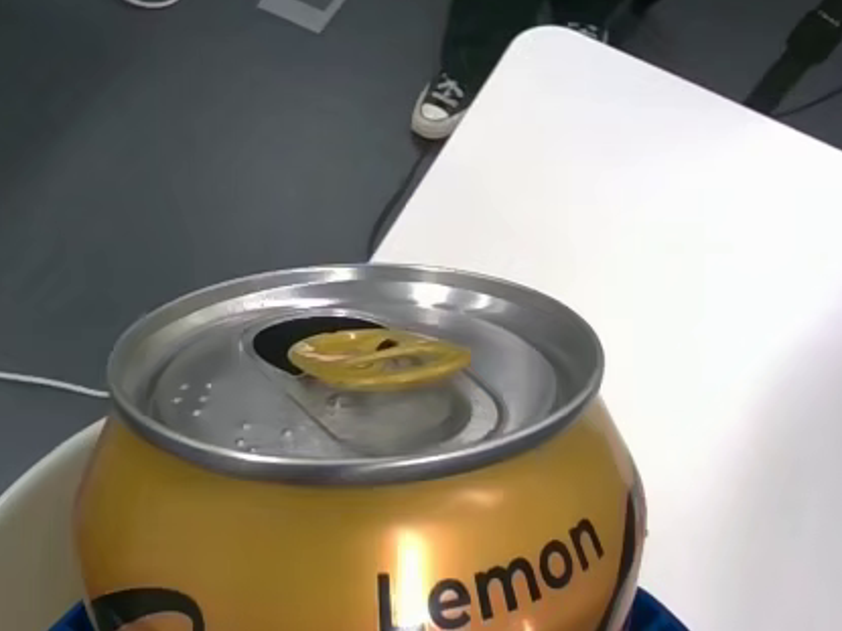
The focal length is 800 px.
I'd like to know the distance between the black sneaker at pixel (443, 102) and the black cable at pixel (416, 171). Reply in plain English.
Approximately 0.134 m.
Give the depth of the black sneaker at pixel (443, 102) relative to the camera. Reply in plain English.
Roughly 1.473 m.
